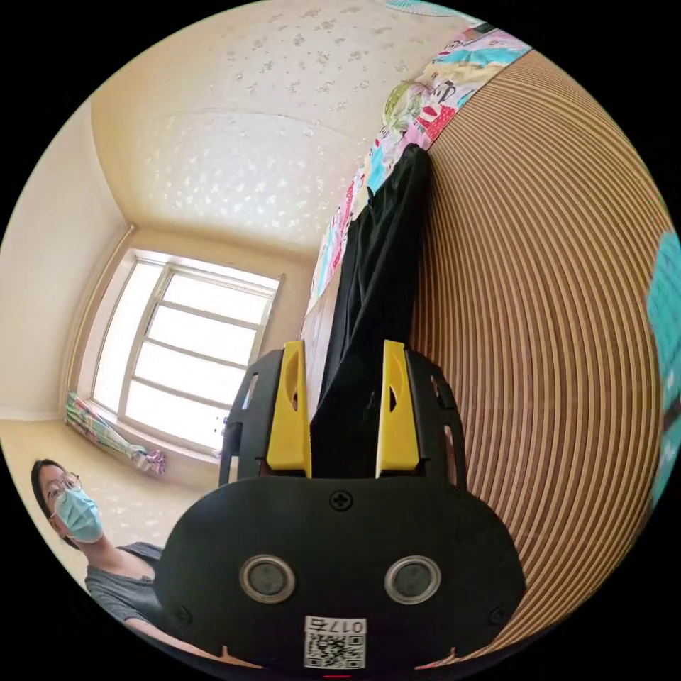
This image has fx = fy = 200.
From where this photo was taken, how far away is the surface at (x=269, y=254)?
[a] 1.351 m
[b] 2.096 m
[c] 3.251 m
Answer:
[b] 2.096 m
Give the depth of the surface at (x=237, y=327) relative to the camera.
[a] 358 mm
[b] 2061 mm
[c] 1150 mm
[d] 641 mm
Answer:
[b] 2061 mm
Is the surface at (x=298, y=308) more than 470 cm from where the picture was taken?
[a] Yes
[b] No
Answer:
[b] No
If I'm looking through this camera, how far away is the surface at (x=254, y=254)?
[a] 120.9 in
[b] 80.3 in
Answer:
[b] 80.3 in
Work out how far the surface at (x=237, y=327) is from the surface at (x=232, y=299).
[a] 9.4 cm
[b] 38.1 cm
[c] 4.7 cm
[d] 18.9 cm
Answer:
[b] 38.1 cm
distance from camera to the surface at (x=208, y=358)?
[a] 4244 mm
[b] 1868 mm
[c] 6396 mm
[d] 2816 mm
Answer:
[b] 1868 mm
